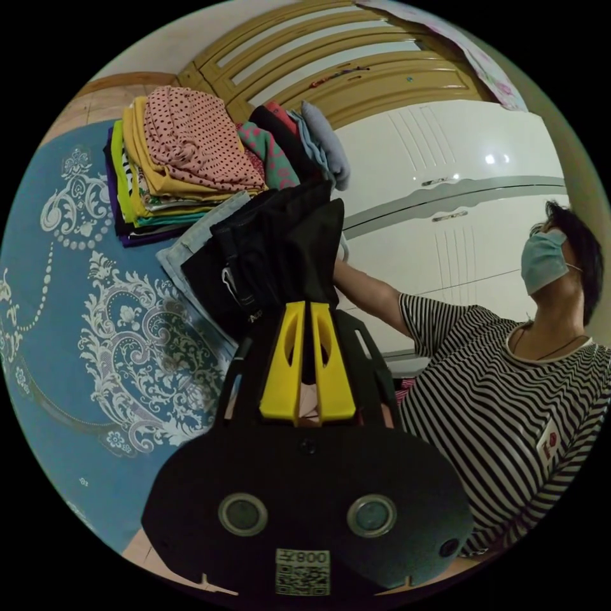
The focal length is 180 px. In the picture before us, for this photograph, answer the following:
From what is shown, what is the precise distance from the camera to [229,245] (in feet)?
0.88

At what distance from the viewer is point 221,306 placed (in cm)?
31.9

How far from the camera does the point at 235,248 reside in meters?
0.27
